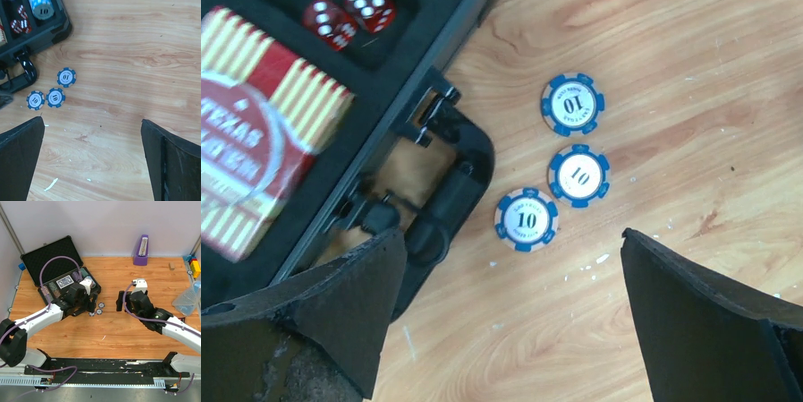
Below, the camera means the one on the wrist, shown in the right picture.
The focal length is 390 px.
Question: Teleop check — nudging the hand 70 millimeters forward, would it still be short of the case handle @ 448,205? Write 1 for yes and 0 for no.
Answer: 0

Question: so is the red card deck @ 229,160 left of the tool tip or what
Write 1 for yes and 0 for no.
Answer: 1

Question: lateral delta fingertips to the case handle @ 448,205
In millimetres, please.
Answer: left 37 millimeters

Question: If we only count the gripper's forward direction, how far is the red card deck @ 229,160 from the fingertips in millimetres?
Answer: 31 millimeters

